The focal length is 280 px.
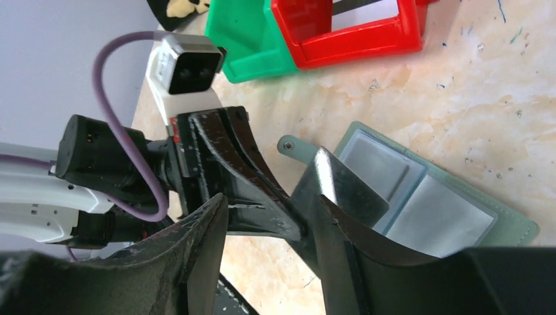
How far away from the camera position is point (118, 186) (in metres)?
0.271

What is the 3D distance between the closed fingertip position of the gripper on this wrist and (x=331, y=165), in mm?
47

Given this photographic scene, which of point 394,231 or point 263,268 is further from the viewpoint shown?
point 263,268

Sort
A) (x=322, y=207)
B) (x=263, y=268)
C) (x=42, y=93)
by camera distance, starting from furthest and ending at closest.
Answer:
1. (x=42, y=93)
2. (x=263, y=268)
3. (x=322, y=207)

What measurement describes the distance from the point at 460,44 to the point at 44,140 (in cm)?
82.8

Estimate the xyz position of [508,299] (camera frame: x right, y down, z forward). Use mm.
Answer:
(25, 15, 31)

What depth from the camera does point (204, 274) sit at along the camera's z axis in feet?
0.317

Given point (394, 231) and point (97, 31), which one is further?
point (97, 31)

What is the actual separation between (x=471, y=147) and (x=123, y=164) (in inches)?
11.23

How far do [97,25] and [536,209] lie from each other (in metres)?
0.838

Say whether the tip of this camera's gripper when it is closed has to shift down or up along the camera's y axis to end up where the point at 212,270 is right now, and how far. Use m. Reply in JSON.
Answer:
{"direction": "down", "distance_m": 0.023}

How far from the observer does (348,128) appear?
0.877ft

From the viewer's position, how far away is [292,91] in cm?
33.4

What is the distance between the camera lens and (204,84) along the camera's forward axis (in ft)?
0.793

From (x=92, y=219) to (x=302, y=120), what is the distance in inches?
15.38

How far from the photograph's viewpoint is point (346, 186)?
0.556ft

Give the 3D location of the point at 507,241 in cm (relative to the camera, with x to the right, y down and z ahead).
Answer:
(14.4, 5.1, 17.6)

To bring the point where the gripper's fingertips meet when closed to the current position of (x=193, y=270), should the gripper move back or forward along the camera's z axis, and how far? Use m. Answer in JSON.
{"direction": "back", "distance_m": 0.065}

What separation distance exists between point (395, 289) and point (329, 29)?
293 mm

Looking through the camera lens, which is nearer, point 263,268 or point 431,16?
point 431,16

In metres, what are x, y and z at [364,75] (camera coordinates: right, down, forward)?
(0.082, -0.079, 0.269)

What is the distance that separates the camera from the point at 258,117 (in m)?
0.371

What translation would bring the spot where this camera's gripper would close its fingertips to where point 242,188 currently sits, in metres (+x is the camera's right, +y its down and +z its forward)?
(-0.024, 0.002, 0.075)

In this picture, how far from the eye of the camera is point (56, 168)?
259 mm

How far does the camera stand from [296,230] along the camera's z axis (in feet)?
0.653

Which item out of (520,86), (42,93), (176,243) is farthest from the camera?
(42,93)

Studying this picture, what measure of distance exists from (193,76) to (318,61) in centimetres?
11.6
